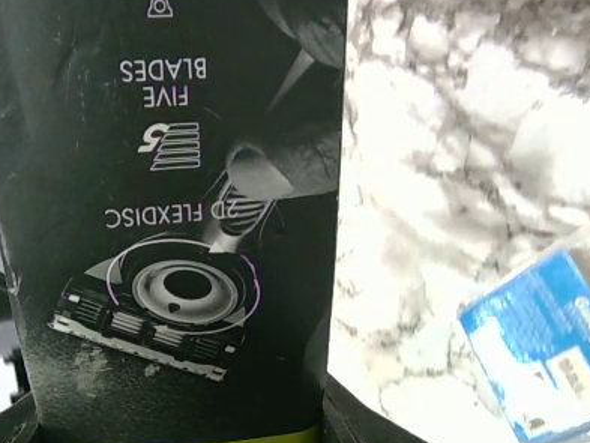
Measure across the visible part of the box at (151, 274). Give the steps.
Actual size ≈ 5.3 cm
Endpoints: (8, 274), (332, 274)
Apparent size = 332 - 8 = 324 px
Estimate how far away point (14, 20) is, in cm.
7.9
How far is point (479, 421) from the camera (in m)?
0.350
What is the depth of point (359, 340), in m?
0.429
